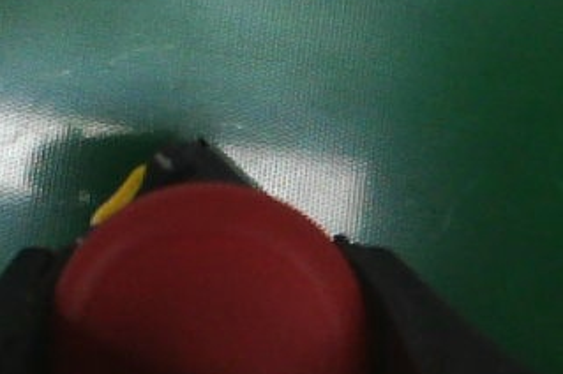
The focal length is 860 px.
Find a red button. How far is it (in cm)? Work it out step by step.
Pixel: (209, 357)
Endpoints: (53, 352), (364, 352)
Apparent size = 364 - 53 = 311 px
Physical size ~ 3.7 cm
Depth = focal length * physical size / apparent size = 860 * 3.7 / 311 = 10.2 cm
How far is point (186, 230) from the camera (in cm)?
10.3
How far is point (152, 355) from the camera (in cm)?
10.0
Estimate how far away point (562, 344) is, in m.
0.190
